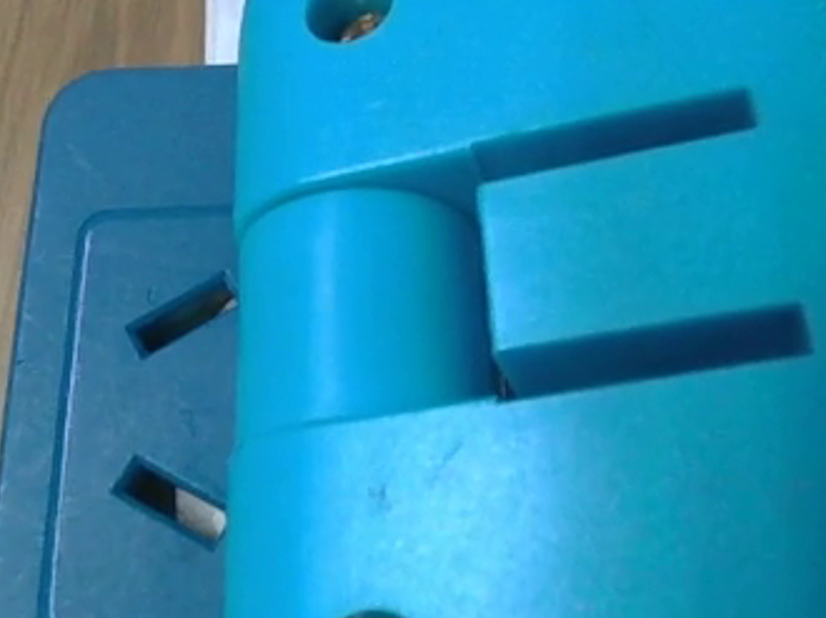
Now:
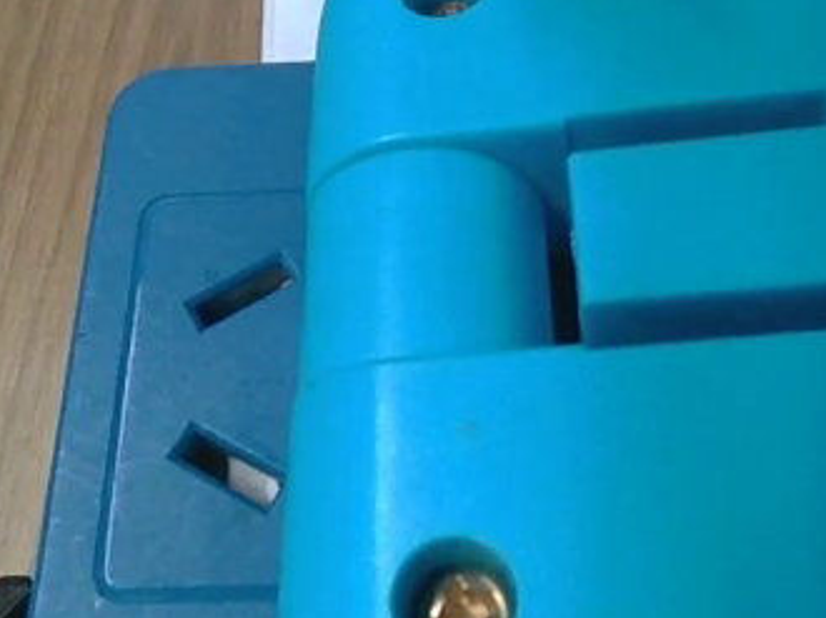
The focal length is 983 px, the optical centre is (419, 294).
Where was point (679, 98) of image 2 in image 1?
moved
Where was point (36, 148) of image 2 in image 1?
out of view
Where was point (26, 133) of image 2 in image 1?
out of view
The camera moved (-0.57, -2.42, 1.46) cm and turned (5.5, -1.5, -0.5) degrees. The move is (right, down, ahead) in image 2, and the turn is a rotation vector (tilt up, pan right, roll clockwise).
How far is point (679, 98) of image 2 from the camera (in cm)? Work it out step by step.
In image 1: it moved, so can't triangulate
Depth by eye ≈ 5.7 cm
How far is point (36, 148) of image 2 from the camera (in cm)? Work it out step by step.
In image 1: out of view, so can't triangulate
Depth by eye ≈ 19.0 cm
